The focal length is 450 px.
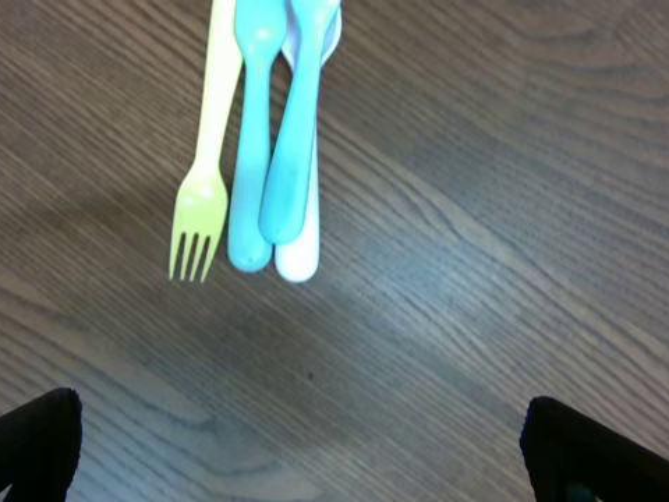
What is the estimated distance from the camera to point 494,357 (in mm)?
241

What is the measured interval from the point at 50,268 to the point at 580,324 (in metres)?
0.276

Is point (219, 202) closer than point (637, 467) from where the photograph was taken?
No

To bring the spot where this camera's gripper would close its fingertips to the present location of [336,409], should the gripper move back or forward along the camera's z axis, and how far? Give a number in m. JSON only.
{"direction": "forward", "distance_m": 0.137}

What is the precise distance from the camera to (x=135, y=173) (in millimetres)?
225

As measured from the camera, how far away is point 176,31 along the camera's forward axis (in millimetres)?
230

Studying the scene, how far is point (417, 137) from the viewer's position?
241 mm

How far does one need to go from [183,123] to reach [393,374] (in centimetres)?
16.9

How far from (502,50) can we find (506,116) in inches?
1.40

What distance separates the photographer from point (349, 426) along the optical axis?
0.233 meters

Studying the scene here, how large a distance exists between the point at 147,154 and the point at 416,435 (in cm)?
20.0

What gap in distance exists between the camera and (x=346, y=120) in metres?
0.237

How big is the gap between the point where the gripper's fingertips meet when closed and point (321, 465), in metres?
0.155

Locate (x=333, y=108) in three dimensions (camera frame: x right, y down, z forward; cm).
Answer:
(-0.1, -7.5, 23.7)

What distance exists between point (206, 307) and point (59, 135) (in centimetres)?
11.6

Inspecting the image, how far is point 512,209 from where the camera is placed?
0.245 m

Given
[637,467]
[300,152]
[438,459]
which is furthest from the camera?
[438,459]

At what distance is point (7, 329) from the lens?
0.216 m

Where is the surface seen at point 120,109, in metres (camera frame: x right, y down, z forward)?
(-0.110, -0.073, 0.225)

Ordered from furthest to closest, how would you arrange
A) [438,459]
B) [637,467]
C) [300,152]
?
[438,459] → [300,152] → [637,467]

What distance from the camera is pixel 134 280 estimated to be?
0.223 m

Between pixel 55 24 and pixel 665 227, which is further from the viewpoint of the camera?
pixel 665 227

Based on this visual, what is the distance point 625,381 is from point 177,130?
0.270 metres

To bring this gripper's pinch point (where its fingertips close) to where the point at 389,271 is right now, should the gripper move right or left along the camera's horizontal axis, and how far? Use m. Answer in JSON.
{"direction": "right", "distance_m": 0.035}

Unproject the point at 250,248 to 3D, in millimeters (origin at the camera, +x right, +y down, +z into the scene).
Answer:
(-42, -1, 222)

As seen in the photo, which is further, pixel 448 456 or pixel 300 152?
pixel 448 456

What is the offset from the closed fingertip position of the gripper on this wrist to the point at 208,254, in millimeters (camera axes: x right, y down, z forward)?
(-57, -32, 130)
